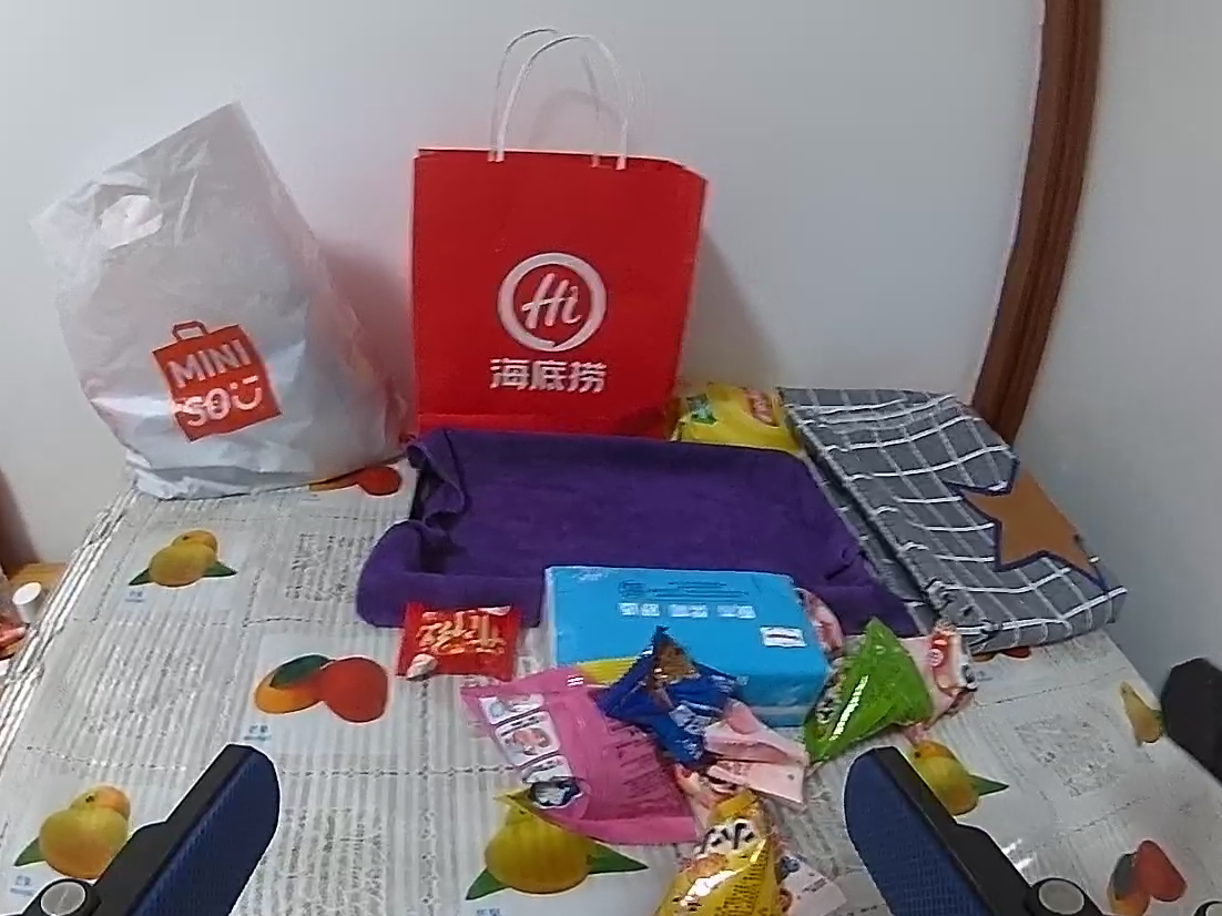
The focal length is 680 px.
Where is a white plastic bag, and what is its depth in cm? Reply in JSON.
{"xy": [211, 332], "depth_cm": 44.1}
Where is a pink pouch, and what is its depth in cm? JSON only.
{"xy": [588, 764], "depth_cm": 30.1}
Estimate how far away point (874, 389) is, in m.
0.671
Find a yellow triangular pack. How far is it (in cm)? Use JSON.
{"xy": [721, 908], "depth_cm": 25.4}
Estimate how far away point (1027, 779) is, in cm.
35.2
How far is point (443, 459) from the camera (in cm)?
55.2
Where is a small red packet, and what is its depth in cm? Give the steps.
Location: (460, 642)
Edge pixels: (400, 641), (519, 647)
Apparent size = sqrt((519 - 400)^2 + (647 - 641)^2) = 119 px
Actual size ≈ 7.2 cm
Distance = focal length * actual size / apparent size = 680 * 7.2 / 119 = 41.1 cm
